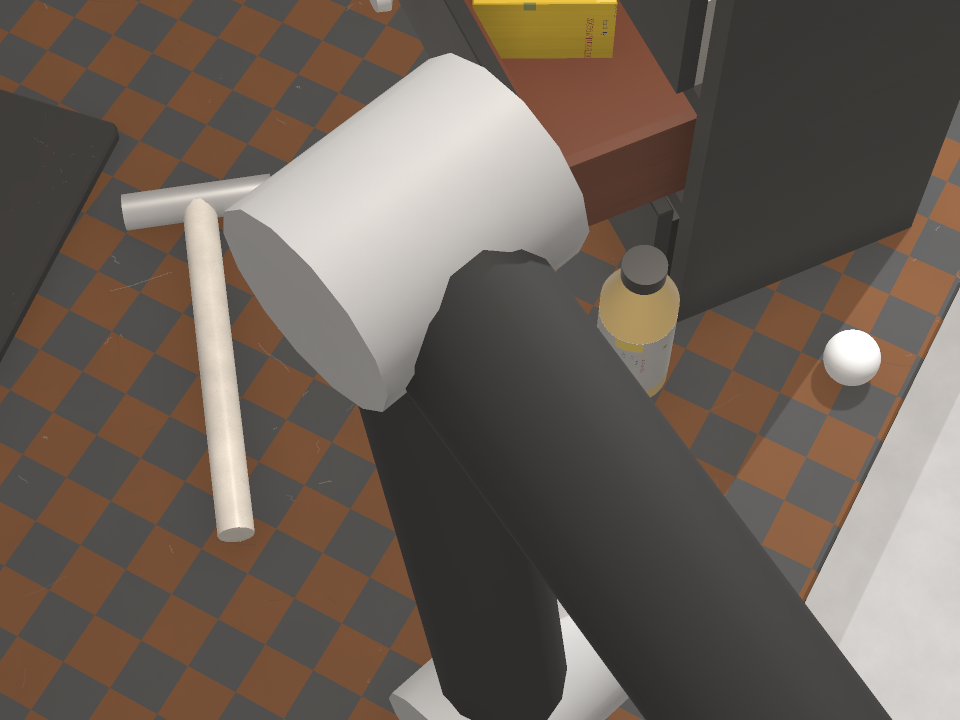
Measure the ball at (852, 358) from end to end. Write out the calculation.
Real size ≈ 3.9 cm
Edges: (823, 358), (880, 358)
Size in the image = 880 - 823 = 57 px
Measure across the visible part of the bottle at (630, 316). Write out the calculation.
Real size ≈ 5.1 cm
Edges: (599, 311), (675, 325)
Size in the image = sqrt((675 - 599)^2 + (325 - 311)^2) = 77 px
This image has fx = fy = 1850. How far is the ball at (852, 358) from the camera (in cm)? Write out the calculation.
Depth = focal length * real size / size in the image = 1850 * 3.9 / 57 = 126.6 cm
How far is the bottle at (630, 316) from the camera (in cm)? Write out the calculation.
Depth = focal length * real size / size in the image = 1850 * 5.1 / 77 = 122.5 cm
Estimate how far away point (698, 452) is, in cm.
129.1
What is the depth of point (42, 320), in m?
1.343
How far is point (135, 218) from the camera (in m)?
1.359
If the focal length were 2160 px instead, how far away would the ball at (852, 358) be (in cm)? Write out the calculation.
Depth = focal length * real size / size in the image = 2160 * 3.9 / 57 = 147.8 cm
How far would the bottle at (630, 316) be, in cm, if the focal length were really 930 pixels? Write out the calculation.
Depth = focal length * real size / size in the image = 930 * 5.1 / 77 = 61.6 cm
